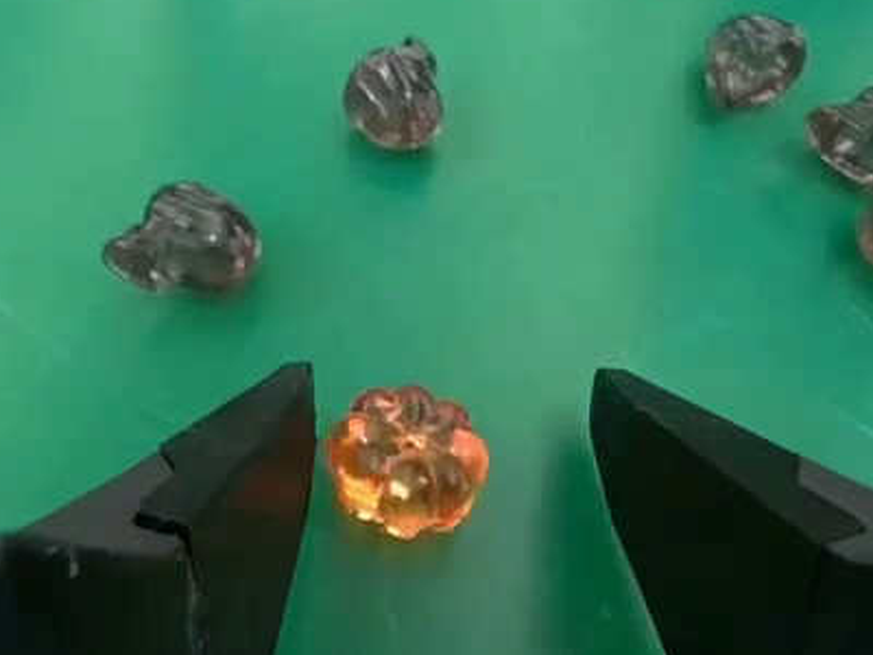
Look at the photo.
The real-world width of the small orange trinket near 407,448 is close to 0.9 in.
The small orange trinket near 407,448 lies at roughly 3.9 in from the camera.
